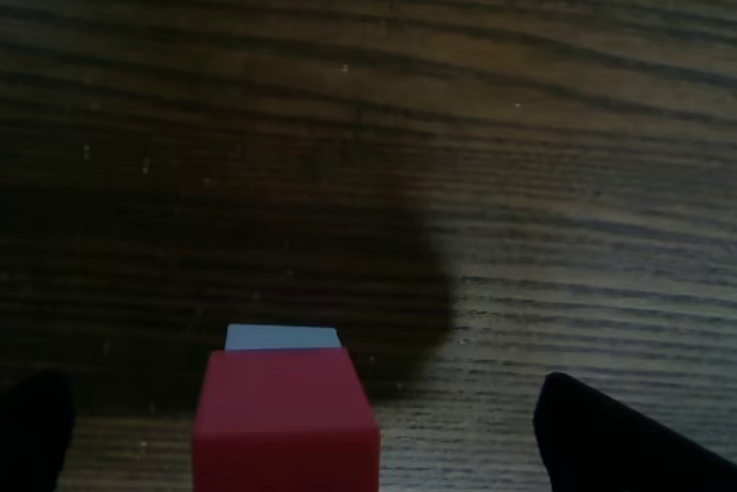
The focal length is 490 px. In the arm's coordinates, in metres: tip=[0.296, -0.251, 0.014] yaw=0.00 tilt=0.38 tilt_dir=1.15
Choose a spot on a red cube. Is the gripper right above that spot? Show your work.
Red cube: at (285, 420)
Where the gripper would land: (289, 358)
Error right in the picture ≈ -0.005 m
Error up in the picture ≈ 0.011 m, after correcting for the viewing angle (in raw pixels, the point is below the landing spot)
Picture right, in the arm's axes = (cos(yaw), sin(yaw)) = (cos(0.00), sin(0.00)) = (1.000, 0.000)
Picture up, in the arm's axes = (-sin(yaw), cos(yaw)) = (0.000, 1.000)
Move = error right · picture right + error up · picture up = -0.005 · (1.000, 0.000) + 0.011 · (0.000, 1.000) = (-0.005, 0.011) m
New position = tip + move = (0.296, -0.251) + (-0.005, 0.011) = (0.291, -0.240) m
Distance to move = √((-0.005)² + 0.011²) = 0.012 m
Lined up (within 0.02 m)? 0.012 < 0.02, so yes
